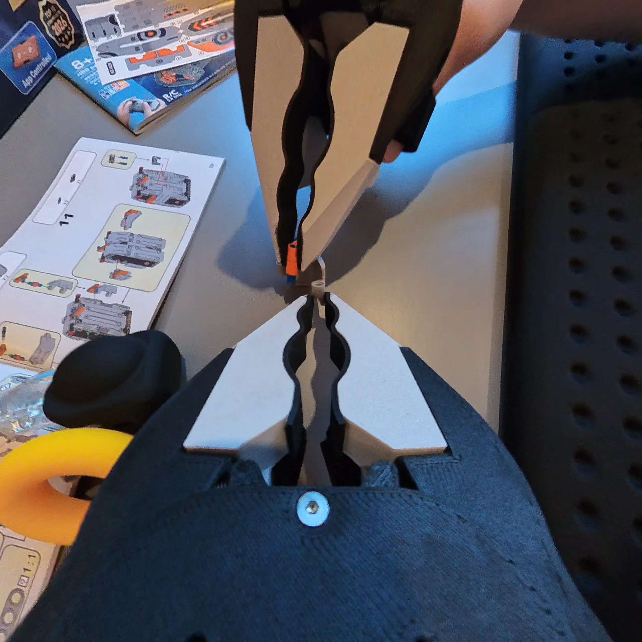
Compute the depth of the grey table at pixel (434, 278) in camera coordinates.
0.182 m.

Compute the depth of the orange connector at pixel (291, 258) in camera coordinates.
0.148 m.

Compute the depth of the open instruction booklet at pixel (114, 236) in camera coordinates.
0.193 m.

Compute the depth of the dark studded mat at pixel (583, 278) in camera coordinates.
0.157 m.

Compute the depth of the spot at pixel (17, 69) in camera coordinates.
0.224 m.

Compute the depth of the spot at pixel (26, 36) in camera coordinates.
0.223 m.

